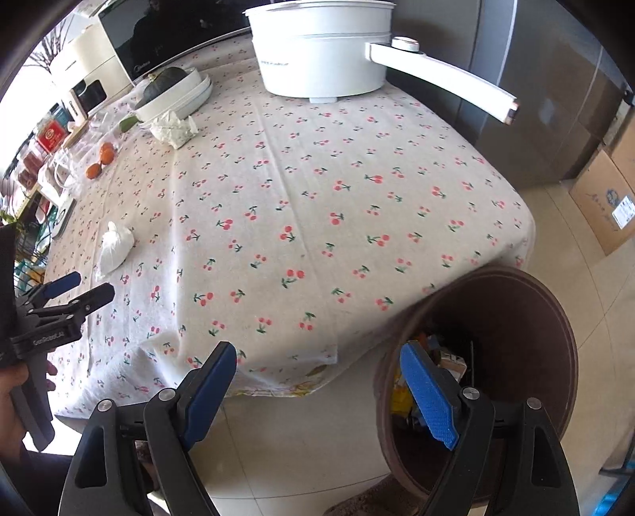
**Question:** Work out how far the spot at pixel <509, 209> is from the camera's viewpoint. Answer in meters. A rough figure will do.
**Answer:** 0.20 meters.

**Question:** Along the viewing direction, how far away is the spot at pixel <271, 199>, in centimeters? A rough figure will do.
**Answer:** 23 centimeters.

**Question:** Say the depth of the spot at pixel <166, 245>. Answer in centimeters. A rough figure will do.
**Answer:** 23 centimeters.

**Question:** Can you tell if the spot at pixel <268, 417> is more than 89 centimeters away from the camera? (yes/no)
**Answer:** No.

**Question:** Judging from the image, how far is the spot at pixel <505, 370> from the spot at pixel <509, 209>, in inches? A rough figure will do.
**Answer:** 10 inches.

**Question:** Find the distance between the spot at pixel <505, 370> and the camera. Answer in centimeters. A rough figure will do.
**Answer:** 28 centimeters.

